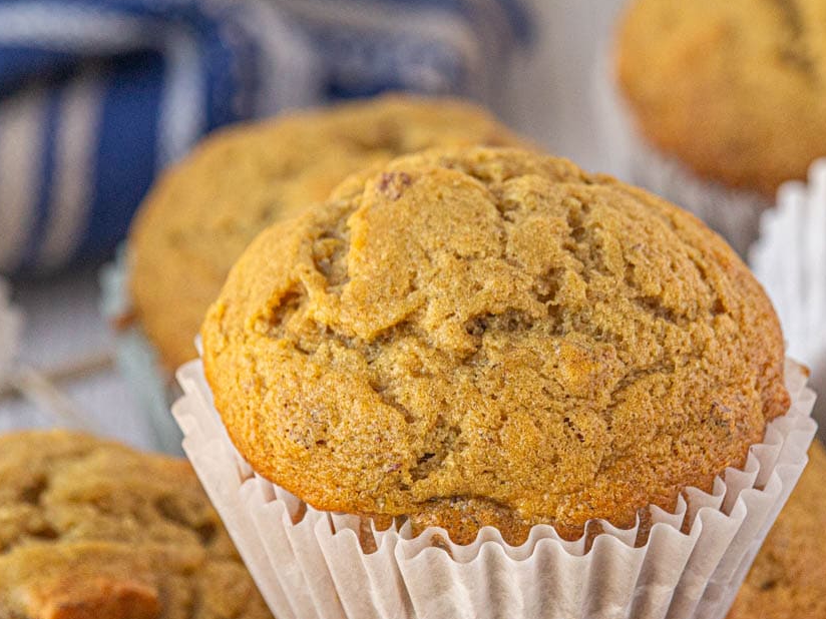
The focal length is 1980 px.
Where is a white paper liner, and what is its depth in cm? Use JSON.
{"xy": [500, 587], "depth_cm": 22.9}
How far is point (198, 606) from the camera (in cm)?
26.4
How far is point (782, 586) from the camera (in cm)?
26.0
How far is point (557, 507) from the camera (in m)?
0.225
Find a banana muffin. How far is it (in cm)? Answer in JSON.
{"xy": [494, 350], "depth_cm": 22.6}
